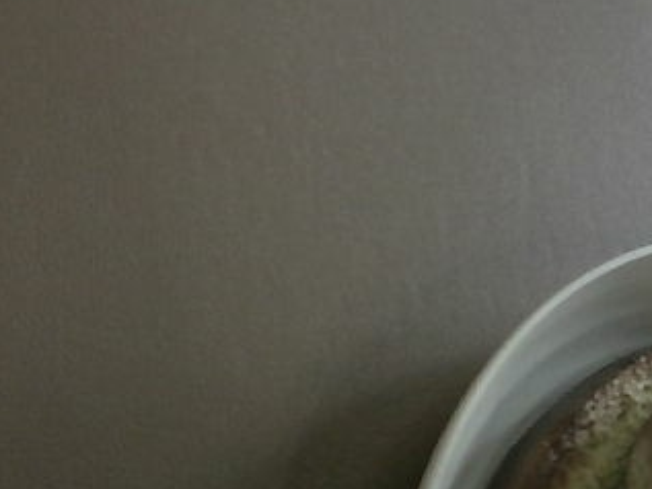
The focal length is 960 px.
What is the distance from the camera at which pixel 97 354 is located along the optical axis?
0.574 feet

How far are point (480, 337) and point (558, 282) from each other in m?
0.027

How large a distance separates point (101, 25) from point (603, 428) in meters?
0.129

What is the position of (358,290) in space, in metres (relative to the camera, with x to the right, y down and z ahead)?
(0.007, 0.010, 0.200)

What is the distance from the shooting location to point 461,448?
0.578 feet

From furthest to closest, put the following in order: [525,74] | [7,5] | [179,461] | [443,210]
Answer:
1. [525,74]
2. [443,210]
3. [7,5]
4. [179,461]

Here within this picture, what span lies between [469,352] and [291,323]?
0.041 metres

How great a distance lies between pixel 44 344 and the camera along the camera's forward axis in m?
0.172

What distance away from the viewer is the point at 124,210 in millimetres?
187

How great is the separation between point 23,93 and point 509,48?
4.68 inches

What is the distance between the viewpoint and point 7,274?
0.571 ft

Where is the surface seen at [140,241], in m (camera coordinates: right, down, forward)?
(-0.035, 0.000, 0.186)

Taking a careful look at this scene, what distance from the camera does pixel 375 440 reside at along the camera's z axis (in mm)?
188

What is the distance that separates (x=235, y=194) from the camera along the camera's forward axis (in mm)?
198

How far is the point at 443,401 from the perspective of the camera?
19.8cm

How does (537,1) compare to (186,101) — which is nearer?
(186,101)

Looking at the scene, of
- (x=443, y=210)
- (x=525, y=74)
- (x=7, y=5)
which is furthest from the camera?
(x=525, y=74)

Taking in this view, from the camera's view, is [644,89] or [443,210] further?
[644,89]

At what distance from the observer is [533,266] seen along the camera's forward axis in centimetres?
22.0

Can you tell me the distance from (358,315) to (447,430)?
1.22 inches

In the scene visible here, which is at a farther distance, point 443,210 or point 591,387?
point 443,210

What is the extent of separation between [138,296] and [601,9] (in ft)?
0.506

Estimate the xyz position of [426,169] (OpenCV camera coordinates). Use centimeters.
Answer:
(2.3, -1.7, 21.9)
